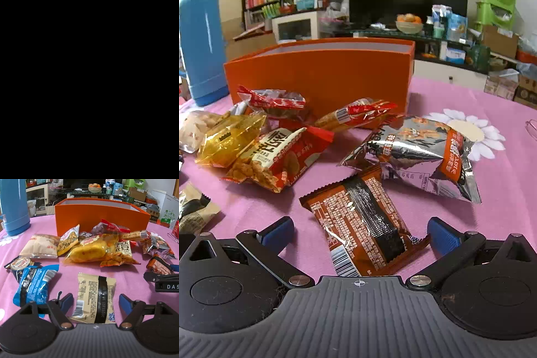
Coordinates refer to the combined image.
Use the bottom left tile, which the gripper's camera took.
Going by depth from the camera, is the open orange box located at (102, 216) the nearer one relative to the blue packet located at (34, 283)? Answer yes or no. No
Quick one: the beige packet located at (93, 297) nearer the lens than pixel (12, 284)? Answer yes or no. Yes
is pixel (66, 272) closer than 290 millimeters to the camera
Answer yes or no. Yes
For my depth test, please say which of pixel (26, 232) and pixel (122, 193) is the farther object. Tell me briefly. The farther one is pixel (122, 193).
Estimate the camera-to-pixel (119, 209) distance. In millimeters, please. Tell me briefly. Close to 239 millimeters.
